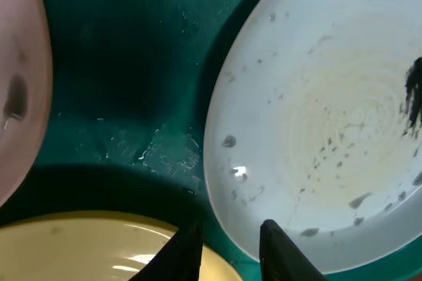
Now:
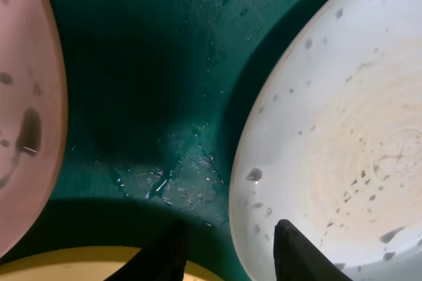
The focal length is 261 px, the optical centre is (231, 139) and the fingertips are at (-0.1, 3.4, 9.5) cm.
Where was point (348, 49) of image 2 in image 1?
[309, 23]
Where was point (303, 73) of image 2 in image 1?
[268, 44]
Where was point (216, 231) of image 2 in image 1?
[196, 197]
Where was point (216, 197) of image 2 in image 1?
[195, 163]
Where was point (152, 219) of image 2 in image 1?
[135, 185]
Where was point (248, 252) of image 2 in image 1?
[226, 216]
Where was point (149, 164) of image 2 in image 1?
[130, 131]
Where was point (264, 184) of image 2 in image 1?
[238, 151]
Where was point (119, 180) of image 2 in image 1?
[102, 146]
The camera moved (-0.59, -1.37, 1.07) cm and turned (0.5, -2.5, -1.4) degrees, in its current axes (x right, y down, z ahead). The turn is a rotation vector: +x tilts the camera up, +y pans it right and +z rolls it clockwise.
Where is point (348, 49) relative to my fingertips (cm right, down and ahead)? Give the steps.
Same point in image 1: (309, 23)
Lens distortion: small
Corrected for the turn = (309, 23) rotated by (-0.5, 2.5, 1.4) degrees = (324, 26)
Disparity in x = 324 - 348 = -24 px
Pixels from centre = 324 - 231 = 93 px
Depth = (focal length * move right - pixels from centre * move ahead) / disparity = (261 * (-0.59) - 93 * 1.07) / (-24) = (-153.99 - 99.51) / (-24) = -253.5 / (-24) = 10.6 cm
Right of the camera = (x - centre x) * depth / focal length = (348 - 231) * 10.6 / 261 = 4.8 cm
Down from the camera = (y - centre y) * depth / focal length = (49 - 139) * 10.6 / 261 = -3.7 cm
Offset = (right, down, depth) - fingertips = (4.8, -3.7, 10.6) - (-0.1, 3.4, 9.5) = (4.9, -7.1, 1.1) cm
Would closing now pinch that exact spot? no
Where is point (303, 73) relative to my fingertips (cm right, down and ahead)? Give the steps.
Same point in image 1: (268, 44)
Lens distortion: small
Corrected for the turn = (268, 44) rotated by (-0.5, 2.5, 1.4) degrees = (282, 47)
Disparity in y = 47 - 73 = -26 px
Pixels from centre = 47 - 139 = -92 px
Depth = (focal length * move down - pixels from centre * move ahead) / disparity = (261 * (-1.37) - (-92) * 1.07) / (-26) = (-357.57 - (-98.44)) / (-26) = -259.13 / (-26) = 10.0 cm
Right of the camera = (x - centre x) * depth / focal length = (303 - 231) * 10.0 / 261 = 2.8 cm
Down from the camera = (y - centre y) * depth / focal length = (73 - 139) * 10.0 / 261 = -2.5 cm
Offset = (right, down, depth) - fingertips = (2.8, -2.5, 10.0) - (-0.1, 3.4, 9.5) = (2.9, -5.9, 0.5) cm
Would closing now pinch that exact spot? no
